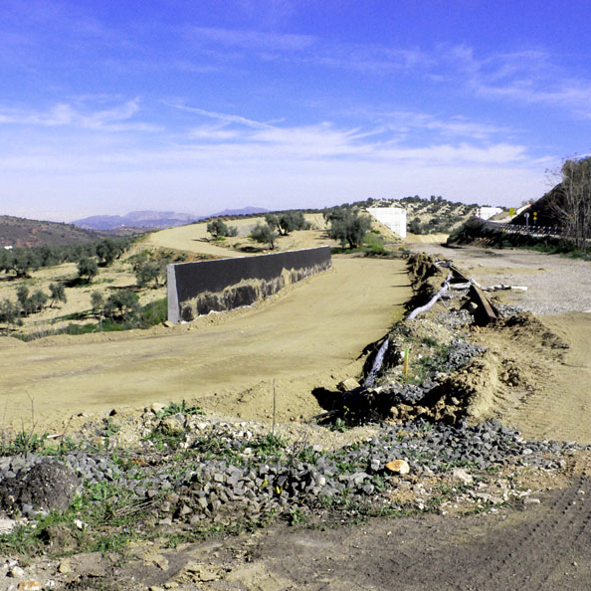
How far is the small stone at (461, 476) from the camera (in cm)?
623.4
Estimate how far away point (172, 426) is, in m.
7.89
